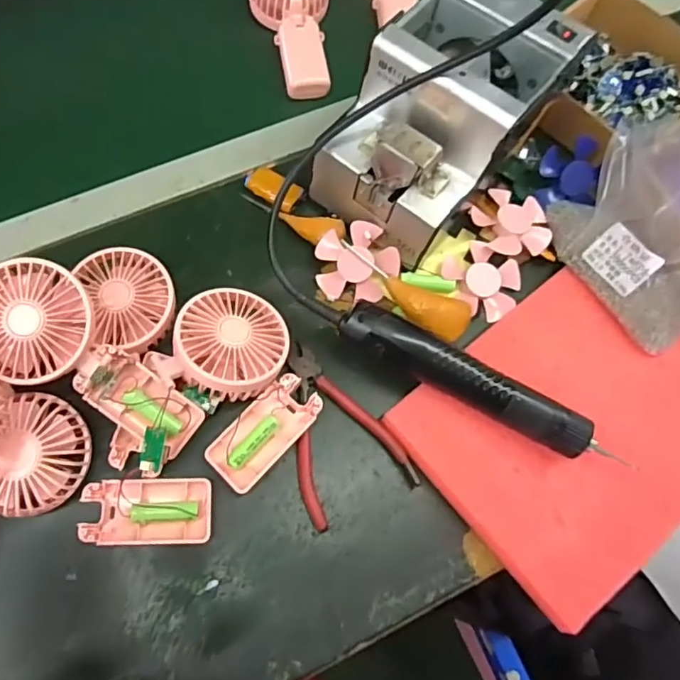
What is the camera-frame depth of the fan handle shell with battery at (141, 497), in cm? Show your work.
Edge pixels: (77, 524), (211, 524)
True span across the view: about 10.2 cm
Span in pixels = 211 - 77 = 134 px
Focal length: about 550 px
Depth = focal length * true span / span in pixels = 550 * 10.2 / 134 = 41.9 cm
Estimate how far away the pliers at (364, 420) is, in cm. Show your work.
Edge pixels: (293, 342), (324, 532)
True span across the view: about 15.7 cm
Span in pixels = sqrt((324 - 293)^2 + (532 - 342)^2) = 193 px
Depth = focal length * true span / span in pixels = 550 * 15.7 / 193 = 44.7 cm
